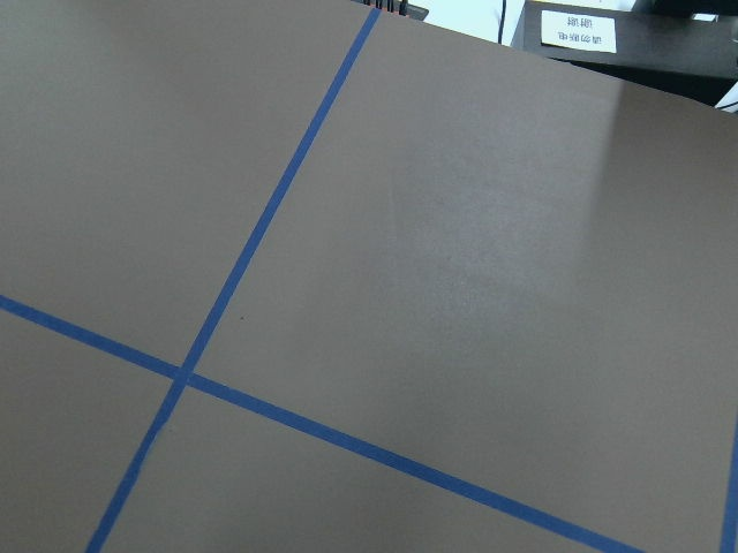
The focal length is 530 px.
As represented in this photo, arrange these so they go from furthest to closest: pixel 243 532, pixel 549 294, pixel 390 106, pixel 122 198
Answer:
1. pixel 390 106
2. pixel 122 198
3. pixel 549 294
4. pixel 243 532

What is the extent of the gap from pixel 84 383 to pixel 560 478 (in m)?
0.355

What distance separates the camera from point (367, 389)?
1.306 ft

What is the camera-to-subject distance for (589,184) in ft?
1.527

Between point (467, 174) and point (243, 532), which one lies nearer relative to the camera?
point (243, 532)

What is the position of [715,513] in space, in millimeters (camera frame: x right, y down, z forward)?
(240, 166, 369)

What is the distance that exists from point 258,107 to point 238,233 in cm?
12.9

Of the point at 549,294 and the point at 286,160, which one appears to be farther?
the point at 286,160

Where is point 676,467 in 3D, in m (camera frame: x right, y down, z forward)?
(0.219, 0.138, 0.380)

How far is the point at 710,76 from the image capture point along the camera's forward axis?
0.555m

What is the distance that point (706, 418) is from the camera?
393 mm

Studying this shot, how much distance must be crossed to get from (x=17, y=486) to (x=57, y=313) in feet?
0.416

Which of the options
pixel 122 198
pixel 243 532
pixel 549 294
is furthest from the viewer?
pixel 122 198

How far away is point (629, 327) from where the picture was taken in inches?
16.46

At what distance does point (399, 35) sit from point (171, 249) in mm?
302

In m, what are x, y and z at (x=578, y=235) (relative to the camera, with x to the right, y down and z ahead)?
(0.174, -0.033, 0.447)

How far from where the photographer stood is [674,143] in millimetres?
482

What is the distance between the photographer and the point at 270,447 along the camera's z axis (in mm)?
382

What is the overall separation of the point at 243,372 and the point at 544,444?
227mm

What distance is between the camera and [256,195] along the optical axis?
0.459 meters

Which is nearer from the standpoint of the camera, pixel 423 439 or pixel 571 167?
pixel 423 439

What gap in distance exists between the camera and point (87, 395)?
0.395m

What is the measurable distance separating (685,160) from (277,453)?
0.427 m
